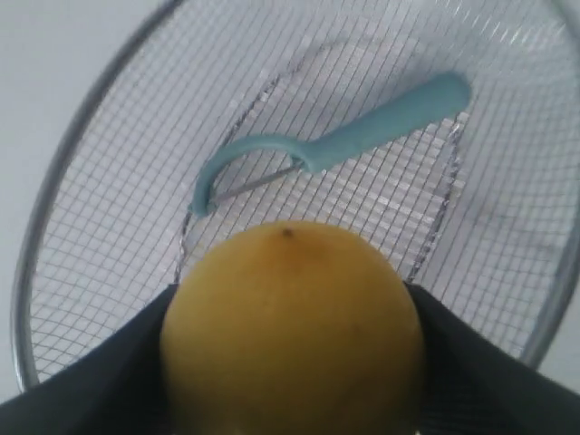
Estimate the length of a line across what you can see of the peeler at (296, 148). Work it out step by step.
Actual span ≈ 15.5 cm
Edge pixels: (195, 187), (468, 83)
Span in pixels = √((468 − 195)² + (187 − 83)²) = 292 px
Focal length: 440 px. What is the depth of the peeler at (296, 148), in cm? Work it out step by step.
Depth = focal length × actual span / span in pixels = 440 × 15.5 / 292 = 23.4 cm
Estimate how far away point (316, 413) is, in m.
0.076
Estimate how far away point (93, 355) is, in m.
0.082
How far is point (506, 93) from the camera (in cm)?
26.2
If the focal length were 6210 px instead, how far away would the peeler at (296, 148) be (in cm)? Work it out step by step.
Depth = focal length × actual span / span in pixels = 6210 × 15.5 / 292 = 329.6 cm
